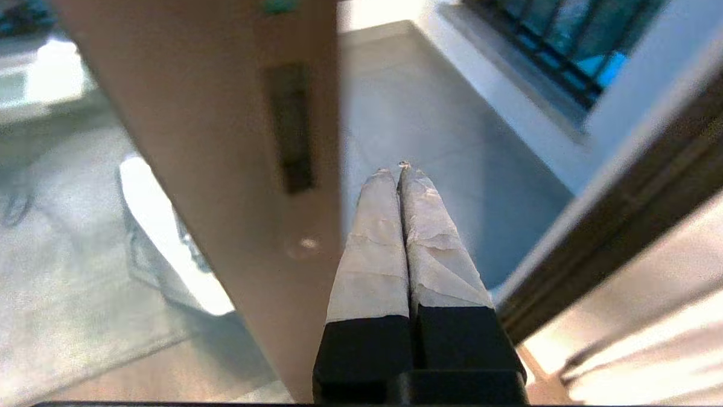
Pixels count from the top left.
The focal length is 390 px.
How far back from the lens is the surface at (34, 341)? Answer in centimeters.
About 110.5cm.
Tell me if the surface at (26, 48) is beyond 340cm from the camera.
no
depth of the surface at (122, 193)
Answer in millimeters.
I'd say 1386mm.
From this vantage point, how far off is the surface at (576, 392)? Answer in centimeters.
Estimated at 102.1cm.
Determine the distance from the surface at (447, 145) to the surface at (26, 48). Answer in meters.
About 1.622m.
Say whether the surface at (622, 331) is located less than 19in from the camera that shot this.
no
